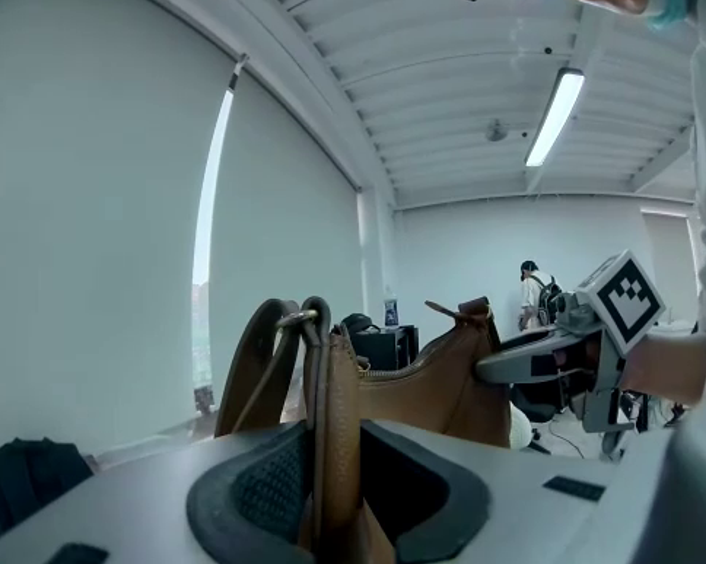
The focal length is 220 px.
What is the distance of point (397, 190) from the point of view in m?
3.359

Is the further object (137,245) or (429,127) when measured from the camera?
(429,127)

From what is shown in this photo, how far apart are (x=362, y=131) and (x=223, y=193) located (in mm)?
1720

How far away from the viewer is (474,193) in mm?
3070

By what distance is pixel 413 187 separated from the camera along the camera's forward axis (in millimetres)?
3257

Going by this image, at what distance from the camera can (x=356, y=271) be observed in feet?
7.432

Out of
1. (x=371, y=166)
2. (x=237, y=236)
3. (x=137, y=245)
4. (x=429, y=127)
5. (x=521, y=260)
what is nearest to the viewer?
(x=137, y=245)

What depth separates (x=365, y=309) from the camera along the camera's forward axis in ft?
7.727

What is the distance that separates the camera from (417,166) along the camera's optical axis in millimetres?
2739

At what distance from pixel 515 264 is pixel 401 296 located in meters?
1.753

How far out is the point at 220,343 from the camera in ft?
2.432

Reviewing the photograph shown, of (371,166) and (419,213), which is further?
(419,213)

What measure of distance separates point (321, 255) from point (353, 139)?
4.000 ft

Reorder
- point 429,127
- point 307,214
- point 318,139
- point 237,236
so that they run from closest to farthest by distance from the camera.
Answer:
point 237,236
point 307,214
point 318,139
point 429,127

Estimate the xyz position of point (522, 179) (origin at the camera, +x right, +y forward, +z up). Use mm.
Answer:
(2521, 2772, 1568)

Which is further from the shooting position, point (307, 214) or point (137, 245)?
point (307, 214)

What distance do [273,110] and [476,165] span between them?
254.3cm

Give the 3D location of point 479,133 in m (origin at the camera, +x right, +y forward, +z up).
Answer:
(1.344, 2.001, 1.600)

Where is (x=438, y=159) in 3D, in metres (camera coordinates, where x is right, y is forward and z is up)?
(1.065, 2.543, 1.534)

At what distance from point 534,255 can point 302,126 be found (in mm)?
3376

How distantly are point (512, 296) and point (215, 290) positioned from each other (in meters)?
3.496

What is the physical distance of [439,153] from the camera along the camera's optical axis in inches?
95.66

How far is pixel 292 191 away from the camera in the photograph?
1.334 metres
